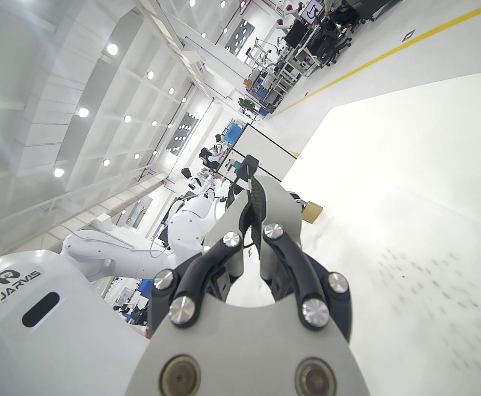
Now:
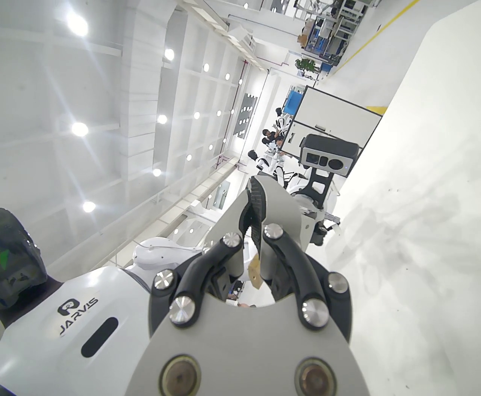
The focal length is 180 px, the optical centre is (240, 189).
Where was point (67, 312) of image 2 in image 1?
[7, 281]
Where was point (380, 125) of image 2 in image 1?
[294, 165]
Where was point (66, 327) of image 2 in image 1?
[7, 294]
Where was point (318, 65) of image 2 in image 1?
[257, 108]
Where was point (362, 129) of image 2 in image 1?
[283, 167]
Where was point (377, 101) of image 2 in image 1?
[296, 148]
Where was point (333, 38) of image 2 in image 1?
[272, 91]
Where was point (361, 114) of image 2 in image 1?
[284, 155]
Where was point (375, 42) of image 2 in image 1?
[301, 105]
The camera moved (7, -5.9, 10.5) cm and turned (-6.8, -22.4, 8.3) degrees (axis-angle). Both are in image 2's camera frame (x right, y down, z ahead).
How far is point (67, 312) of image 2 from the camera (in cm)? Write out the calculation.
Same point in image 1: (7, 281)
Lens distortion: too large to triangulate
Depth by eye ≈ 28.9 cm
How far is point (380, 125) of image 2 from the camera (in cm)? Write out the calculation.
Same point in image 1: (294, 165)
Lens distortion: too large to triangulate
Depth by eye ≈ 45.6 cm
